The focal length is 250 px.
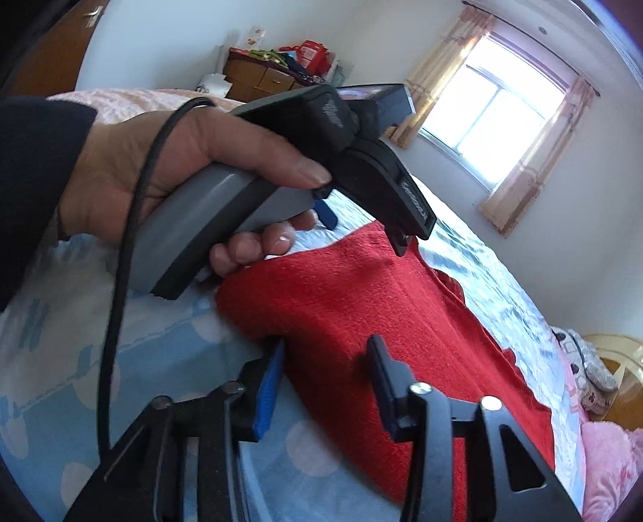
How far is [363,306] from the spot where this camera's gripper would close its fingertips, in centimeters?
3.6

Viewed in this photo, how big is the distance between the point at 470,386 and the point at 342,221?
22.1 centimetres

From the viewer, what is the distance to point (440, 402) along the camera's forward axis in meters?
0.067

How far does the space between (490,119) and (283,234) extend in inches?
95.13

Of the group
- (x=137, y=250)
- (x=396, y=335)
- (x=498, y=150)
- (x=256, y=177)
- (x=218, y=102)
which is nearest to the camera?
(x=137, y=250)

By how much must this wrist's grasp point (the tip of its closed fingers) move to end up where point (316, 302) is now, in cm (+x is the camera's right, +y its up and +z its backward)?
(-0.5, 2.3, -0.1)

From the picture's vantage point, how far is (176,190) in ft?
0.313

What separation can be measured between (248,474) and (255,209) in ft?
0.397

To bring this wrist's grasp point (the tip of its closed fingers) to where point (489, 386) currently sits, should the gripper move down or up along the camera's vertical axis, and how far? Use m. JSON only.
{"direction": "down", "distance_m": 0.069}

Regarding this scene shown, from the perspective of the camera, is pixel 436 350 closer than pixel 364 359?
No

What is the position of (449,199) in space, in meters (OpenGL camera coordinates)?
(1.077, 0.651, -1.854)

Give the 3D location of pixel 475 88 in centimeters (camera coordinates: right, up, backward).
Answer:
(137.6, 169.4, -142.5)

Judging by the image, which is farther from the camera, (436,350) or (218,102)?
(218,102)

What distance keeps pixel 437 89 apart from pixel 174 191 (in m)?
2.360

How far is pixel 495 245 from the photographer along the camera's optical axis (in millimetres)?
1684

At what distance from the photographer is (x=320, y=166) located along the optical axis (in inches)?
4.18

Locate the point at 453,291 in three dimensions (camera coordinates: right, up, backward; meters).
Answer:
(0.172, -0.021, -0.294)

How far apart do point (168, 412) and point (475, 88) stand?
2.632 meters

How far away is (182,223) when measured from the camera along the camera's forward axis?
0.305ft

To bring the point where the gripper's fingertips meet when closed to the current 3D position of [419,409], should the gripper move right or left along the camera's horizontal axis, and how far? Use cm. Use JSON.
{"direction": "right", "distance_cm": 3.1}

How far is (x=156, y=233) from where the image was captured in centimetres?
8.8

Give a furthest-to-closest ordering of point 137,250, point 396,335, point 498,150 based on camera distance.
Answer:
1. point 498,150
2. point 396,335
3. point 137,250

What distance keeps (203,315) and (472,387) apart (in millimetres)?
203

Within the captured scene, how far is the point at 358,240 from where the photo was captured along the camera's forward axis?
0.672 ft

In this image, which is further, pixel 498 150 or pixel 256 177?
pixel 498 150

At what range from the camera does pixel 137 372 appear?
0.074 m

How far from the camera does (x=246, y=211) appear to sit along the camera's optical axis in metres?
0.115
